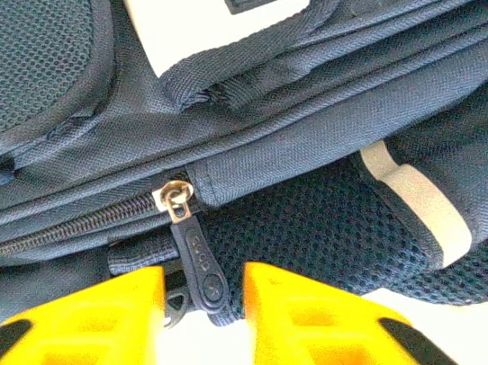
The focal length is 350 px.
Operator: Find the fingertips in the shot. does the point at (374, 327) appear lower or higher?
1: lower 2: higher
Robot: 1
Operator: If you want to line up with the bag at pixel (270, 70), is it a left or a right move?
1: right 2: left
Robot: 1
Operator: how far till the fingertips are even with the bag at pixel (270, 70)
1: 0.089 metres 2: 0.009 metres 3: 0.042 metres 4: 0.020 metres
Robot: 3
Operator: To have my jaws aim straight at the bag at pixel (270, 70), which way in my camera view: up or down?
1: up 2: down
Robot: 1
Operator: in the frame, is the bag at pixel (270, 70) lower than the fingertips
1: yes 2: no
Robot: 2
